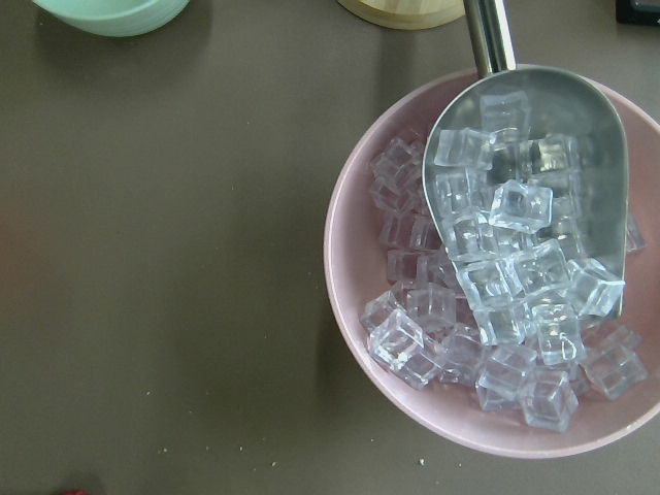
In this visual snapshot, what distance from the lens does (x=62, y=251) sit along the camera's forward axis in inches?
13.54

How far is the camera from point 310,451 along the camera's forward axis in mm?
323

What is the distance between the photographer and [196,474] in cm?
32.1

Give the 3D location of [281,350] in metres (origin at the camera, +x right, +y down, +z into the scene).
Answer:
(-0.035, 0.073, 0.333)

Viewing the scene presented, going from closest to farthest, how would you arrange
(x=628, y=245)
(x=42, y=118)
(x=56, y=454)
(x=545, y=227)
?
1. (x=545, y=227)
2. (x=628, y=245)
3. (x=56, y=454)
4. (x=42, y=118)

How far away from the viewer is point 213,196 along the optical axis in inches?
13.74

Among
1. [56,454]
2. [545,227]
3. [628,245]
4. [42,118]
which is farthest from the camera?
[42,118]

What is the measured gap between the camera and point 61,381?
1.085 ft

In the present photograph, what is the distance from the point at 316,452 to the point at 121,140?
0.265m

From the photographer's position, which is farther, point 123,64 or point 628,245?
point 123,64

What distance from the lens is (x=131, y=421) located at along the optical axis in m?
0.327

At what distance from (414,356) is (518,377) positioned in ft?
0.181

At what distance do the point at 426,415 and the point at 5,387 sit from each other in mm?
289

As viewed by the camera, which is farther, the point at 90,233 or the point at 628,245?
the point at 90,233

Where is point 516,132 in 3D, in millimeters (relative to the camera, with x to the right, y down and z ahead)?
(101, -62, 260)

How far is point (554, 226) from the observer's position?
253mm

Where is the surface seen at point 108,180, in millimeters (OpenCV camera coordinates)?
(-164, -48, 351)

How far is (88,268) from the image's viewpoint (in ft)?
1.122

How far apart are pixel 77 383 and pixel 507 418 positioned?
282 millimetres

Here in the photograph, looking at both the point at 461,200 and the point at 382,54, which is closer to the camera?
the point at 461,200

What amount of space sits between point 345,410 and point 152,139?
0.793 feet

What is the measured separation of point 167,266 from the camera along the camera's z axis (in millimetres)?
342

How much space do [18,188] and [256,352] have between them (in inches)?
8.43
